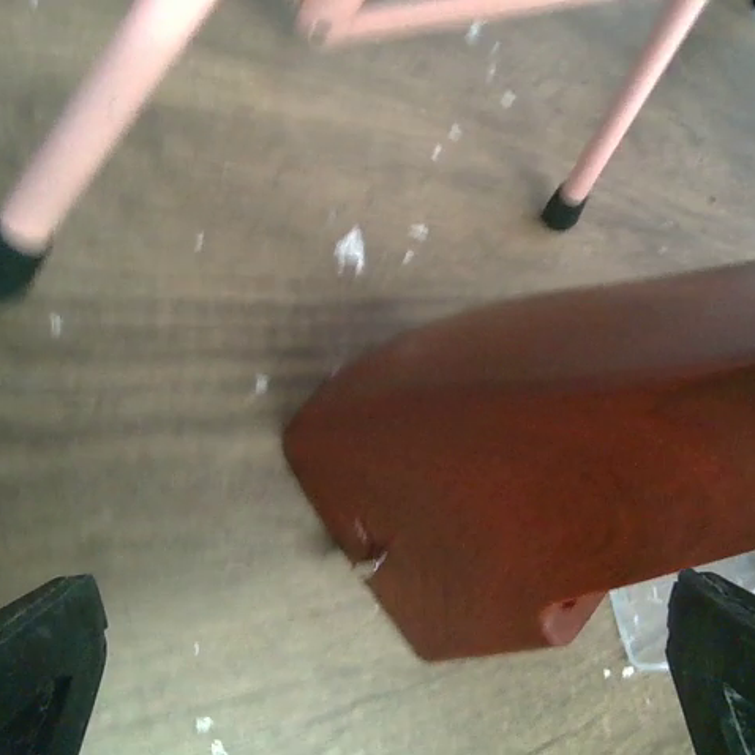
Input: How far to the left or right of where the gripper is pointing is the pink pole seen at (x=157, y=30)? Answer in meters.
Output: left 0.050 meters
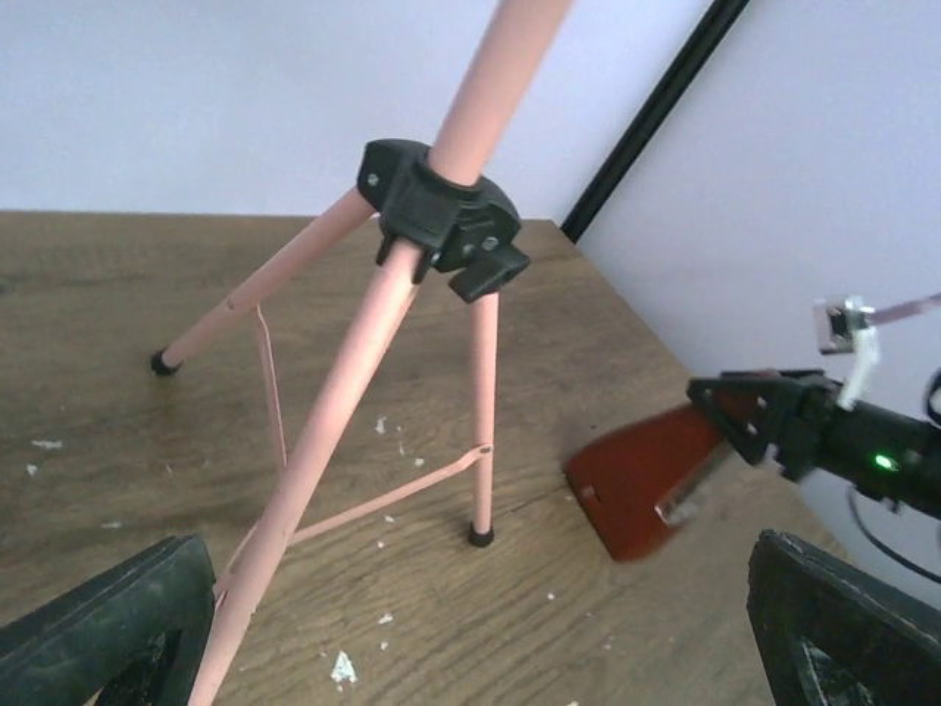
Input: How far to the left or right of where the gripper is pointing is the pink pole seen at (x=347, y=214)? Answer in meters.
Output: left 0.054 meters
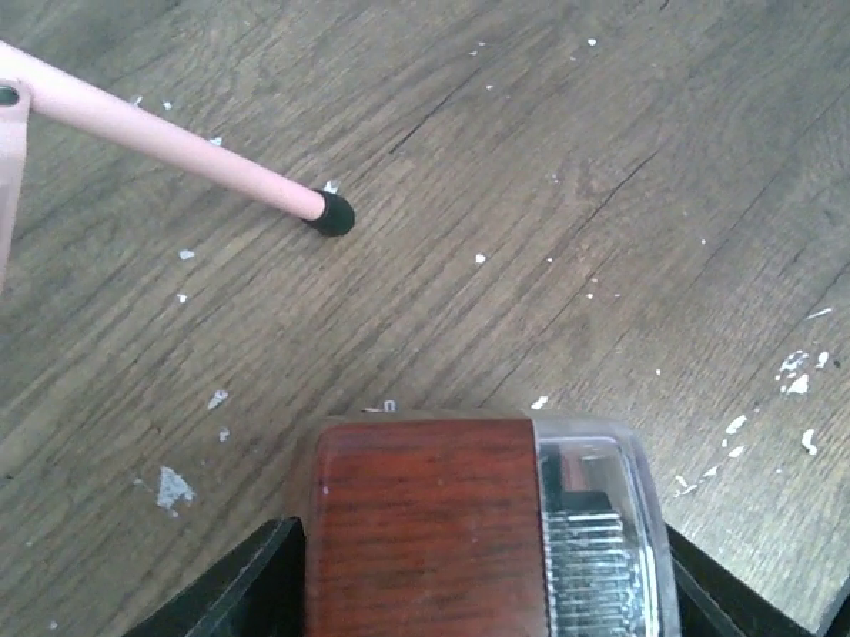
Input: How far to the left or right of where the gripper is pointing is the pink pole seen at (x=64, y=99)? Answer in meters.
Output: left 0.104 meters
